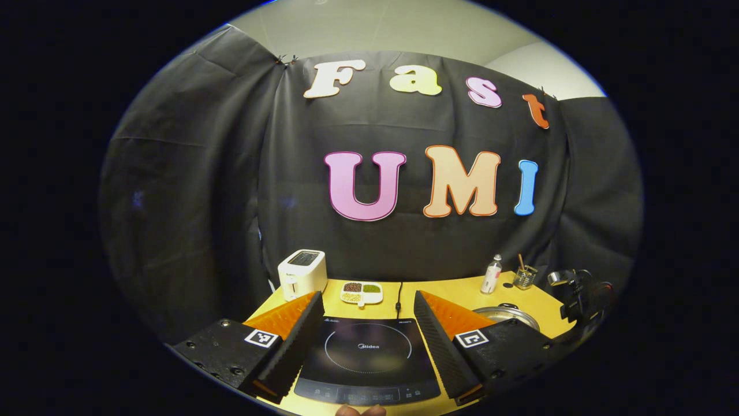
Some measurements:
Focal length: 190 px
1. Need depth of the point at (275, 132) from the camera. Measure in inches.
Depth: 27.2 inches.
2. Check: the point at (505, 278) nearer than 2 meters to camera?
yep
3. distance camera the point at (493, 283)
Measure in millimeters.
The depth is 558 millimeters.
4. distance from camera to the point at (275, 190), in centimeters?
It's 73.2 centimeters away.
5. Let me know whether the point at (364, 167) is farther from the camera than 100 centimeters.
nope
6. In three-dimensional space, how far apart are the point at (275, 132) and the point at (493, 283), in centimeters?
118.2 centimeters
